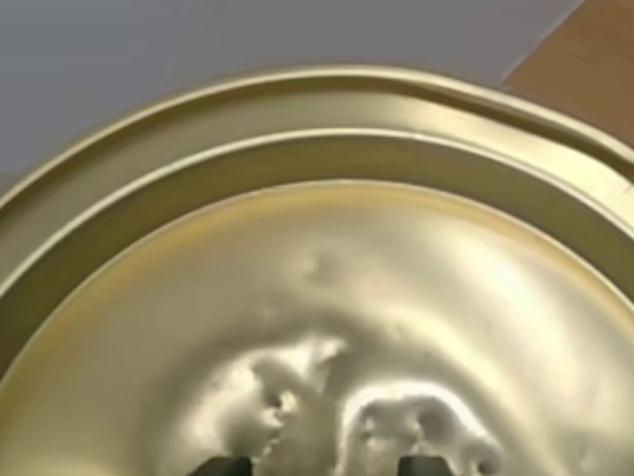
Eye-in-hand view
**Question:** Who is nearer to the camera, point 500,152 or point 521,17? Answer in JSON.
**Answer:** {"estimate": "point 500,152"}

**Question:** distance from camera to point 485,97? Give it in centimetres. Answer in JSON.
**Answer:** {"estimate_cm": 14.1}

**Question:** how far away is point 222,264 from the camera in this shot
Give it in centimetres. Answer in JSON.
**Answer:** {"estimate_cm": 15.1}

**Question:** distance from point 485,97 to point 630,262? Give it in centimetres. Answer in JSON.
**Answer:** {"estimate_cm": 3.8}

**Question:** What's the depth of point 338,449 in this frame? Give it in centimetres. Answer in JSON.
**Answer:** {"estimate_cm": 14.0}

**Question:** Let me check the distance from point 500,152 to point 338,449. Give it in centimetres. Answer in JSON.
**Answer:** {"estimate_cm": 5.8}

